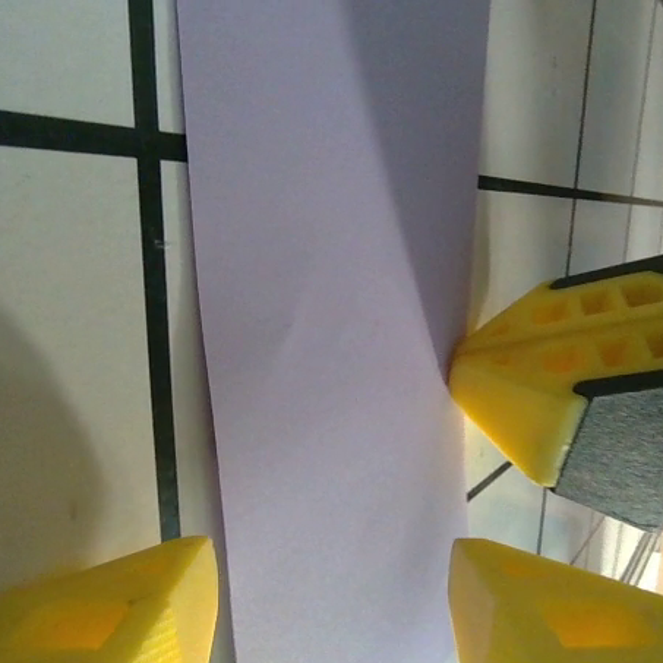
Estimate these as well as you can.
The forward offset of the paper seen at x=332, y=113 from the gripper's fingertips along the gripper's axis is 5cm.
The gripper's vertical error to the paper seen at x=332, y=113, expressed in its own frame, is 6cm up.
